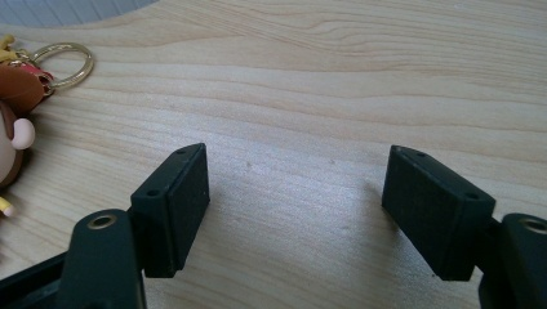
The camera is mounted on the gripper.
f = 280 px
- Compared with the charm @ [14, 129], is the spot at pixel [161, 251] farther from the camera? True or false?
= False.
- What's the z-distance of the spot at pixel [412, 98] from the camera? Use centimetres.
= 12.9
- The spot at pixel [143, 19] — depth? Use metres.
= 0.155
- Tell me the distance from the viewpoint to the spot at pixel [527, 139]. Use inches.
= 4.7
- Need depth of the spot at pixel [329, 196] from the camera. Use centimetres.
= 10.6
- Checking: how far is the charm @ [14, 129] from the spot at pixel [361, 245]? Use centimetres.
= 13.2
